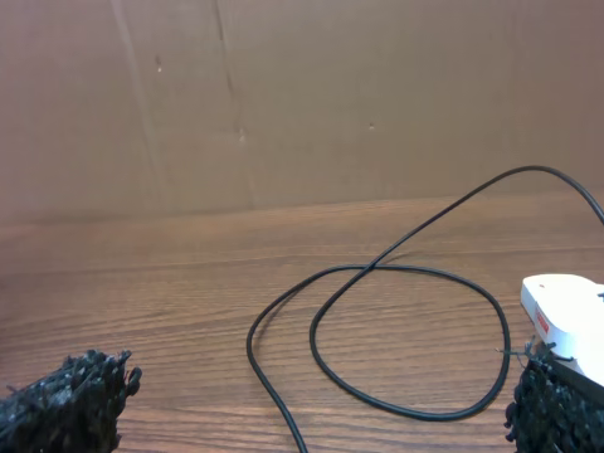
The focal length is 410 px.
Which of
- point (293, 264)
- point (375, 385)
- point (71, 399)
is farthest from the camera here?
point (293, 264)

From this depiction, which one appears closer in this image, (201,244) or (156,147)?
(201,244)

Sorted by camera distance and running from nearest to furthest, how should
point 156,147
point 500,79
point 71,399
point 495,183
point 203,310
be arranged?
1. point 71,399
2. point 203,310
3. point 500,79
4. point 495,183
5. point 156,147

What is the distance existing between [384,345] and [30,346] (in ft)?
1.153

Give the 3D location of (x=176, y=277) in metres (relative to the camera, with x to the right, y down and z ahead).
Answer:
(-0.151, 0.062, 0.504)

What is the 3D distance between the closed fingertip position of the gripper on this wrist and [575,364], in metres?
0.268

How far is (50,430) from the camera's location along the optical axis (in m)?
0.073

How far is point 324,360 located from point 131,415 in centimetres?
15.9

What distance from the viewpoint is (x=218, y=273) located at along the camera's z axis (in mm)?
500

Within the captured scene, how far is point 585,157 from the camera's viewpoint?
556 mm

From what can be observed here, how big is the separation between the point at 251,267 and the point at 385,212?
0.704 ft

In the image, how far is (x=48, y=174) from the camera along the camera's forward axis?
68.9 cm

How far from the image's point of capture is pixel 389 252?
48.5 cm

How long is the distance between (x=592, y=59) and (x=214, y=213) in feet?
1.881

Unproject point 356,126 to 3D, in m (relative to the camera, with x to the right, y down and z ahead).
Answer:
(0.079, -0.144, 0.583)

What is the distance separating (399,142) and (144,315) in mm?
402

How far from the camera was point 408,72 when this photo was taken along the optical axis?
0.541 m

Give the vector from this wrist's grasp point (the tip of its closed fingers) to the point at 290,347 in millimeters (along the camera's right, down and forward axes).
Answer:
(-15, 75, 275)

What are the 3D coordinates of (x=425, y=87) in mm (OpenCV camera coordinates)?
(169, -189, 546)

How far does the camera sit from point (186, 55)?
0.574 meters

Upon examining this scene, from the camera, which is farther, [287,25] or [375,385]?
[287,25]

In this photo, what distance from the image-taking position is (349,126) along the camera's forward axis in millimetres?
585

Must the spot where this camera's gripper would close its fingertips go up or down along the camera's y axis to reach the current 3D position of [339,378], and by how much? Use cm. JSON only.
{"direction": "down", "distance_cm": 8.7}

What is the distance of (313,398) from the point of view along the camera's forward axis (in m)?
0.318

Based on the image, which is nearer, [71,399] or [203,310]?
[71,399]

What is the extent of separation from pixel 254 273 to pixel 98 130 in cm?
36.1

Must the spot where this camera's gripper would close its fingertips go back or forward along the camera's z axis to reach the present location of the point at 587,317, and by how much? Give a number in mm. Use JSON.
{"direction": "forward", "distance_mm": 177}
